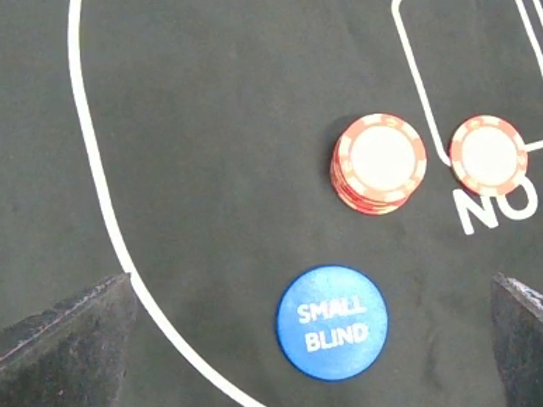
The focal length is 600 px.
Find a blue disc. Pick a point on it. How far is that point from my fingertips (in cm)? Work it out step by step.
Where the fingertips would meet: pixel (310, 291), depth ≈ 14.8 cm
Blue disc: pixel (331, 313), depth ≈ 26.0 cm
Ahead = object depth − fingertip depth = 26.0 − 14.8 = 11.2 cm
Right of the fingertips ≈ 0.3 cm
Down from the fingertips ≈ 2.8 cm
Straight-line distance = √(ahead² + right² + down²) = √(11.2² + 0.3² + 2.8²) = 11.5 cm
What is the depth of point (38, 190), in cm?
24.9
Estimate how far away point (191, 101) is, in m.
0.27
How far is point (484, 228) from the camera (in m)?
0.29
